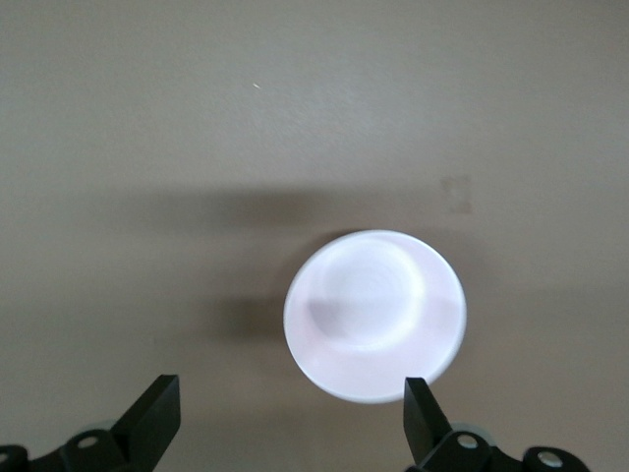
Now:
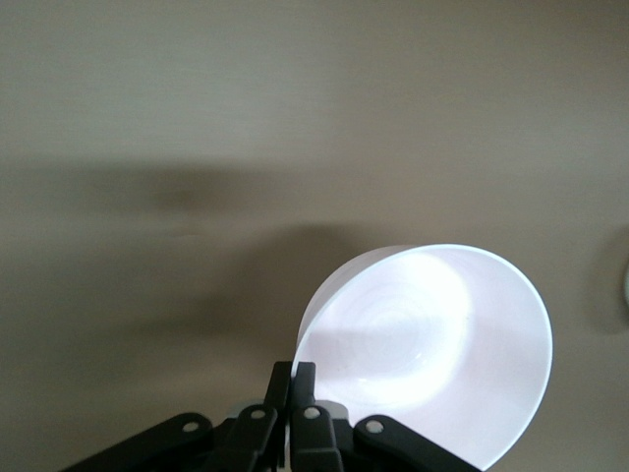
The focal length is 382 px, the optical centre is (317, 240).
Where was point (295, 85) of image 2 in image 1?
[567, 75]
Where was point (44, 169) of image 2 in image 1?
[363, 155]
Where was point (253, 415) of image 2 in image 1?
on the gripper
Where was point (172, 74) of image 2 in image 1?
[465, 73]
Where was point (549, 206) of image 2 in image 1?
out of view
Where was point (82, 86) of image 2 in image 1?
[397, 87]
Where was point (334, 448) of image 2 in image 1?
on the gripper
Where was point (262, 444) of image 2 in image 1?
on the gripper
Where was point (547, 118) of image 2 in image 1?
out of view
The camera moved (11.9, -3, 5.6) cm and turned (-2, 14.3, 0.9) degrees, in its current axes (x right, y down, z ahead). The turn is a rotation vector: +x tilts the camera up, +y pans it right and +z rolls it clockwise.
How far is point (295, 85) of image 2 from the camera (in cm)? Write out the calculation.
Match in image 1: (567, 75)
Lens distortion: small
With the camera's turn undone = (567, 75) rotated by (2, -14.3, -0.9) degrees = (448, 76)
Disparity in x = 448 - 295 = 153 px
Pixels from centre = 448 - 317 = 131 px
Depth = (focal length * move right - pixels from centre * move ahead) / disparity = (382 * 11.9 - 131 * 5.6) / 153 = (4545.8 - 733.6) / 153 = 3812.2 / 153 = 24.9 cm
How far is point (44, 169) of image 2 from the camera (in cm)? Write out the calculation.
Match in image 1: (363, 155)
Lens distortion: small
With the camera's turn undone = (363, 155) rotated by (2, -14.3, -0.9) degrees = (266, 141)
Disparity in x = 266 - 44 = 222 px
Pixels from centre = 266 - 317 = -51 px
Depth = (focal length * move right - pixels from centre * move ahead) / disparity = (382 * 11.9 - (-51) * 5.6) / 222 = (4545.8 - (-285.6)) / 222 = 4831.4 / 222 = 21.8 cm
